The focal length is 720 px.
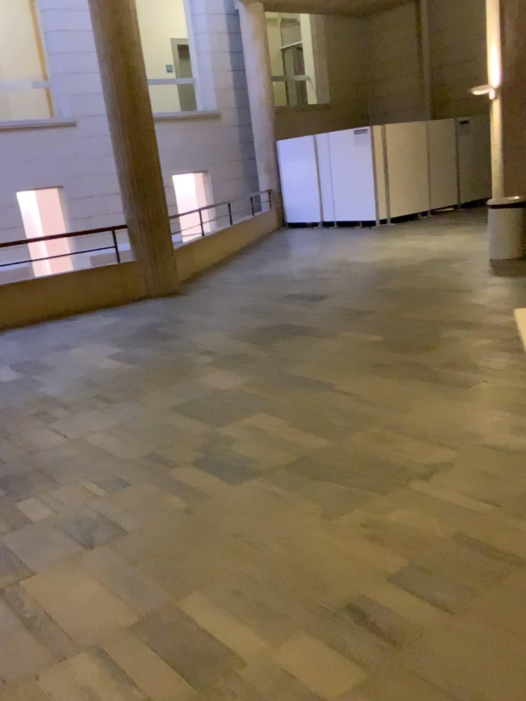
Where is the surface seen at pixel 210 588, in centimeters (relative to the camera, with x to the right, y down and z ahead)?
(-19, 86, 260)

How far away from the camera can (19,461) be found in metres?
4.07

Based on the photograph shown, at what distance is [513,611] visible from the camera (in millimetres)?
2263

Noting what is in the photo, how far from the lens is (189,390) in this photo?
16.4 feet

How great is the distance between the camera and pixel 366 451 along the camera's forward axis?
12.0ft

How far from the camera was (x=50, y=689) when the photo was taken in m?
2.16

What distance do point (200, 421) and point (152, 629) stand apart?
202 centimetres

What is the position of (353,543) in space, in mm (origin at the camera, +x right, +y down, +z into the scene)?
(353, 755, 2790)

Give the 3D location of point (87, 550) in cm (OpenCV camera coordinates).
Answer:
(-72, 83, 298)

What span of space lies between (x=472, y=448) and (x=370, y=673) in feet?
5.58

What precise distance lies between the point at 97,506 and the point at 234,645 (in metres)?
1.33

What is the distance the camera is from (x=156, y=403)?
4.78 m

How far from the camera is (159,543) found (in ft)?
9.71

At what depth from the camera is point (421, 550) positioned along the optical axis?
2682 millimetres

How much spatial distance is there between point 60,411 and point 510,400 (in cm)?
289

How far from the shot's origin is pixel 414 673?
6.69 ft
